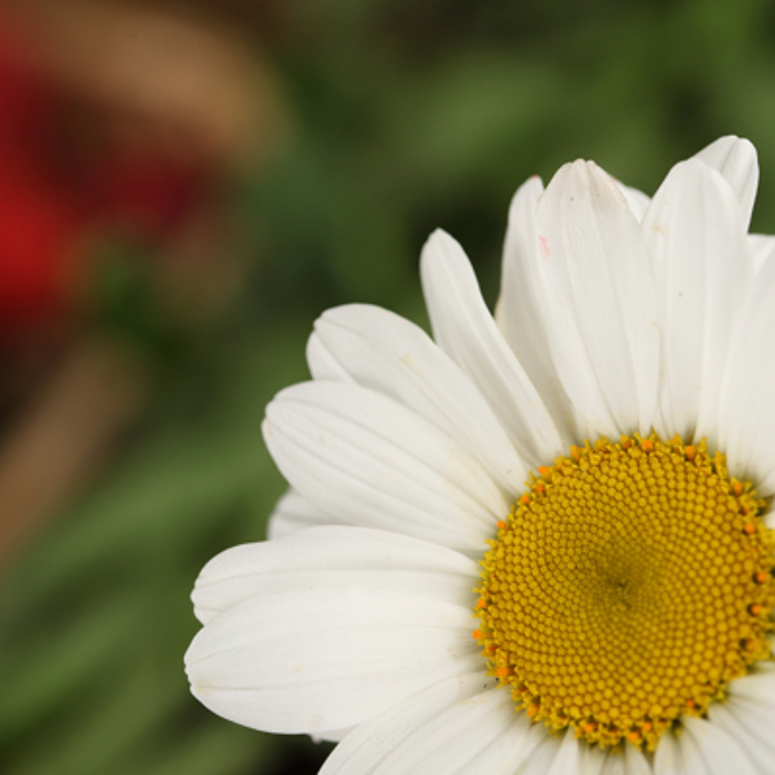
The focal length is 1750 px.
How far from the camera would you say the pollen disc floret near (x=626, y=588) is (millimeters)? 126 mm
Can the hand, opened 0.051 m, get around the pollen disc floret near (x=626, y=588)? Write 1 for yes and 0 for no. 1
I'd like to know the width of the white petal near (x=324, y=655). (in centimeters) 1 cm
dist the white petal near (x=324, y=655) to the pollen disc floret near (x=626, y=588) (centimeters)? 2 cm
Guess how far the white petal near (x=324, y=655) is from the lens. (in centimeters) 13 cm
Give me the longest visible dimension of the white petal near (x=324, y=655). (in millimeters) 20 mm
